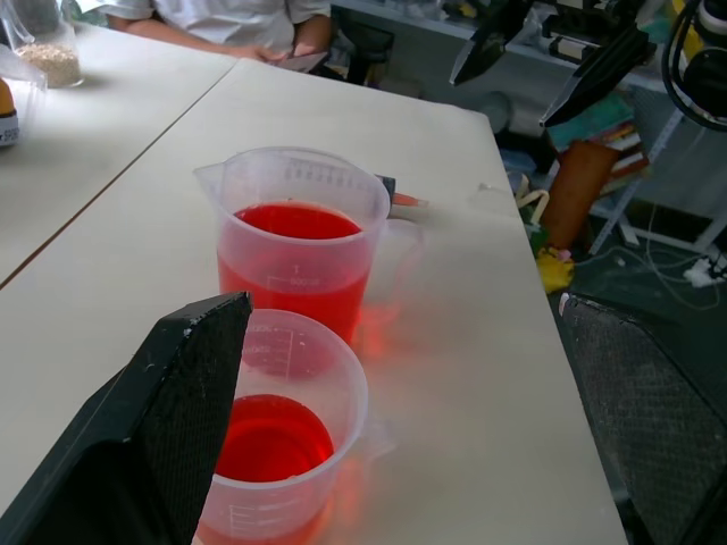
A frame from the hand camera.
In the comparison between the spot at pixel [304, 77] and the spot at pixel [10, 196], the closer to the camera is the spot at pixel [10, 196].
A straight line from the spot at pixel [10, 196] to the spot at pixel [73, 219] would be 5.1 cm long.
The vector from the spot at pixel [304, 77] to the spot at pixel [231, 193] has a length of 47.8 cm.
As far as I can tell, the spot at pixel [73, 219] is 33.6 cm from the camera.
The distance between the lens and the spot at pixel [559, 35] is 30.1 cm.
distance from the spot at pixel [559, 35] to the spot at pixel [332, 235] is roughly 20.7 cm
The camera sees the spot at pixel [231, 193] at a depth of 25.1 cm.
As far as I can tell, the spot at pixel [657, 439] is 6.8 cm from the camera.
